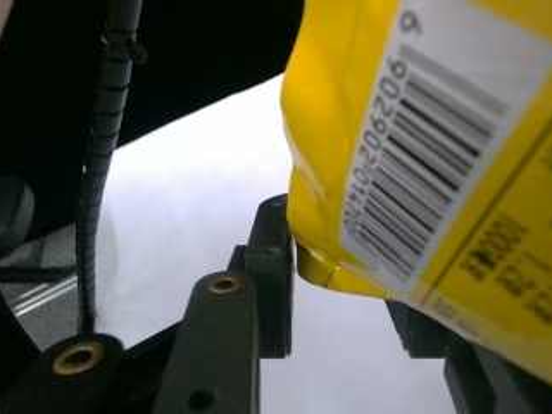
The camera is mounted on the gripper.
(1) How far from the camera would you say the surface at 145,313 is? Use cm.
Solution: 26.8 centimetres.
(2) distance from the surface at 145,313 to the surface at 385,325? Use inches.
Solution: 6.4 inches.
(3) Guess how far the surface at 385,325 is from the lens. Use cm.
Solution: 20.9 centimetres.
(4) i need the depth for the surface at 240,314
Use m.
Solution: 0.068 metres.
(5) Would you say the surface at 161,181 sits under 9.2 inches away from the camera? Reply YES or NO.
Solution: NO.
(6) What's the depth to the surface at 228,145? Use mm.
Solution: 369 millimetres.
